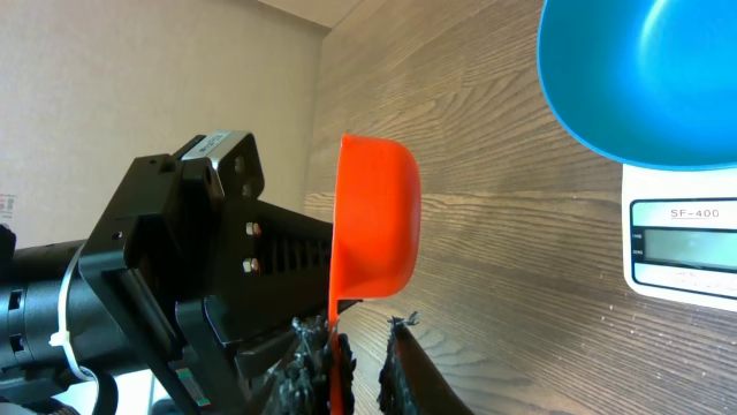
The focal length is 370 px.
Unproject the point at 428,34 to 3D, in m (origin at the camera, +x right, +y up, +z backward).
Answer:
(0.085, 0.232, -0.503)

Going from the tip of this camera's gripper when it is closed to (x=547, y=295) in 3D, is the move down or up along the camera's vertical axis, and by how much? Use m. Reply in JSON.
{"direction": "down", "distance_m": 0.041}

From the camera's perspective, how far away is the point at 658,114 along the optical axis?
0.212 metres

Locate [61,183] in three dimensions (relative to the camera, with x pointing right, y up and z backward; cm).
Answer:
(-53.2, 3.9, -64.8)

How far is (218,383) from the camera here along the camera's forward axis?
0.139m

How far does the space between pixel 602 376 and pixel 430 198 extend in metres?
0.254

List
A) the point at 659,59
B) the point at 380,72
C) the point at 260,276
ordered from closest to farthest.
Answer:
the point at 260,276 < the point at 659,59 < the point at 380,72

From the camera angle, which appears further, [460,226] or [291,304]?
[460,226]

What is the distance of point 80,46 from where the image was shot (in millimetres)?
642

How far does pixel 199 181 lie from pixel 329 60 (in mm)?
746

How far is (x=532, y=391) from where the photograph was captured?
319 mm

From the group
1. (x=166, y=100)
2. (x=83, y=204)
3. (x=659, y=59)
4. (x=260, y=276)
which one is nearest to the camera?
(x=260, y=276)

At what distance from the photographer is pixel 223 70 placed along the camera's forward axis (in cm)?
76.6

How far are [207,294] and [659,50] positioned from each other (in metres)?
0.276

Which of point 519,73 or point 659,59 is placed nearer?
point 659,59

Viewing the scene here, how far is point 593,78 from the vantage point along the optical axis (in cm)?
22.5

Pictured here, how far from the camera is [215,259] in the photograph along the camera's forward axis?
13.3cm

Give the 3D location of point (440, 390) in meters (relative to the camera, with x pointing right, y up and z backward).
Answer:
(0.012, -0.030, -0.061)

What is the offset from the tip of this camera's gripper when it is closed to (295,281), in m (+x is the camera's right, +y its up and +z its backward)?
(-0.025, 0.007, -0.042)

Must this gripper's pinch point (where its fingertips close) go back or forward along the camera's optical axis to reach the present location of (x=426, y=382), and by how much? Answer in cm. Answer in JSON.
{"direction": "back", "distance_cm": 3.1}

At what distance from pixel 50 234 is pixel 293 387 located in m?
0.797

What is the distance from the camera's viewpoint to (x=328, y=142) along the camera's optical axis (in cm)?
77.9

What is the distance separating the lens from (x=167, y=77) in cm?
71.5

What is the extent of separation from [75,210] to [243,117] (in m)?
0.352

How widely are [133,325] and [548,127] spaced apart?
0.335 metres

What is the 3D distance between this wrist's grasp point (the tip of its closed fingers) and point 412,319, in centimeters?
39.6

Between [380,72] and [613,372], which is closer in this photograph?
[613,372]
